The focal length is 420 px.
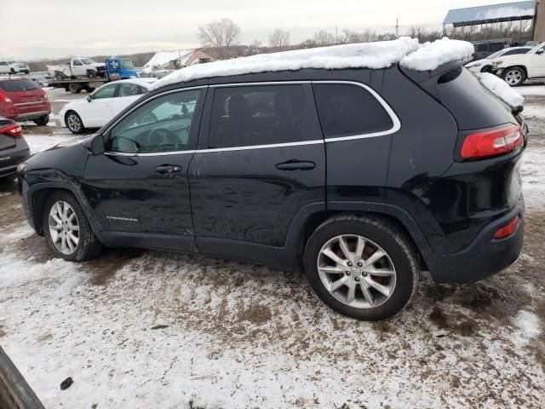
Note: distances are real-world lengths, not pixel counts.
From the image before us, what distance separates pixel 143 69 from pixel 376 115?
47.5 m

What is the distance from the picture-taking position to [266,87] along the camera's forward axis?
302 cm

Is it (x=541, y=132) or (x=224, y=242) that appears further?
(x=541, y=132)

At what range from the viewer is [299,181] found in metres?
2.83

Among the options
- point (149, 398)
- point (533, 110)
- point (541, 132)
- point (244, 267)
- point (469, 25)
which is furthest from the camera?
point (469, 25)

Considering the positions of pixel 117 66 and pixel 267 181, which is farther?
pixel 117 66

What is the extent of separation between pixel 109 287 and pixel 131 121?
1473 mm

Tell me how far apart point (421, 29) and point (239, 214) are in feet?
200

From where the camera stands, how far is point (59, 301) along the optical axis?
3518 mm

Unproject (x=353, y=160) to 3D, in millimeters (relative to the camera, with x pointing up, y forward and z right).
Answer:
(281, 2664, 521)

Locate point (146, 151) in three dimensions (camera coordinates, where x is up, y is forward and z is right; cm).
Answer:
(45, 353, -107)

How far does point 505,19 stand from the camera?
47.8m

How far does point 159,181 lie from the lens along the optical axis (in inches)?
134

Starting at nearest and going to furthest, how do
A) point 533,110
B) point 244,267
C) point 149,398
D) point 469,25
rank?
point 149,398
point 244,267
point 533,110
point 469,25

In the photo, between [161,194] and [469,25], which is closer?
[161,194]

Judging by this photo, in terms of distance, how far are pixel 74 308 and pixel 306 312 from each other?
6.19 ft

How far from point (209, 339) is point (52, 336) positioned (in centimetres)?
117

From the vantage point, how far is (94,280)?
3816mm

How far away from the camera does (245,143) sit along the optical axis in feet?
10.0

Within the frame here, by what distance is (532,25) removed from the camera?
151 ft

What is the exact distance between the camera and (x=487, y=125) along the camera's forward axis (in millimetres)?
2463

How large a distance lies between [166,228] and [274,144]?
1.26 m

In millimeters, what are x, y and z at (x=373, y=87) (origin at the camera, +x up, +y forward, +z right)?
(746, 2650, 643)
